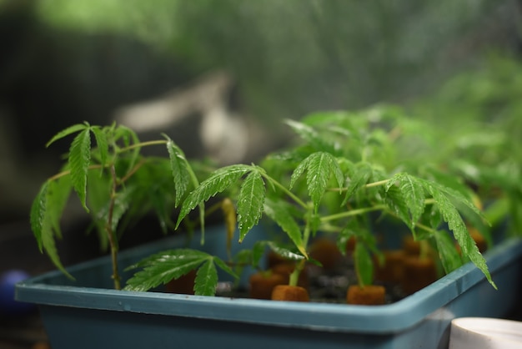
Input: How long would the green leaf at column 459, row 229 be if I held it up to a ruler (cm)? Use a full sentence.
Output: In the real world, the longest dimension of the green leaf at column 459, row 229 is about 9.5 centimetres.
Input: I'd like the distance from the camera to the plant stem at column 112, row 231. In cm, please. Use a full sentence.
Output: Measured from the camera, the plant stem at column 112, row 231 is 73.8 centimetres away.
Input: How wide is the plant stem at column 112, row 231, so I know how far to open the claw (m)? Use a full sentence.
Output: The width of the plant stem at column 112, row 231 is 0.006 metres.
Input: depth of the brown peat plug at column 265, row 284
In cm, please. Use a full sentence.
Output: Seen from the camera, the brown peat plug at column 265, row 284 lies at a depth of 75.9 centimetres.
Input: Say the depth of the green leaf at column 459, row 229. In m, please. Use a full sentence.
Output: The estimated depth of the green leaf at column 459, row 229 from the camera is 0.667 metres.
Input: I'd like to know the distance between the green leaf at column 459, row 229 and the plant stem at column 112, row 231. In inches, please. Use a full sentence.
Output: Measured point to point, the green leaf at column 459, row 229 and the plant stem at column 112, row 231 are 11.1 inches apart.
